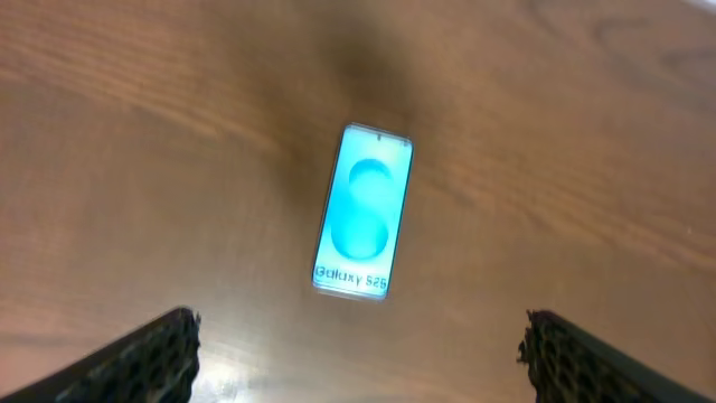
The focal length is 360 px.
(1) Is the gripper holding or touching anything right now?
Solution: No, its fingers are open and empty.
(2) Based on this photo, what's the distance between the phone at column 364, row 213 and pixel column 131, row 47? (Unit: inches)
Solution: 9.7 inches
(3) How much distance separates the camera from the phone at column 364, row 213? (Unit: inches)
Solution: 12.8 inches
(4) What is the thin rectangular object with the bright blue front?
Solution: It looks like a smartphone, or a small model of one, with "Galaxy S25" written on its front.
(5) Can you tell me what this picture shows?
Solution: A small phone-shaped object with a light blue front lies on a brown wood-grain surface, with two dark, textured gripper fingers at the lower edges of the view.
